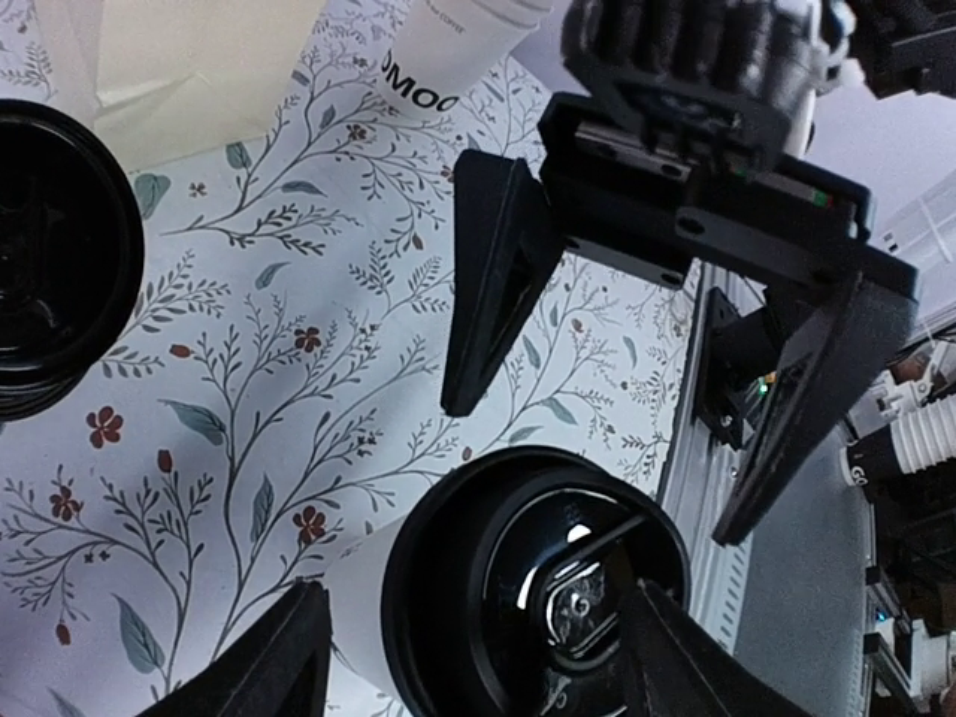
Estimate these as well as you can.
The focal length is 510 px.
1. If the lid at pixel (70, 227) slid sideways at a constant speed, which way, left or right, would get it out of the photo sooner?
left
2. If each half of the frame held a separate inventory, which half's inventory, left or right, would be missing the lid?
right
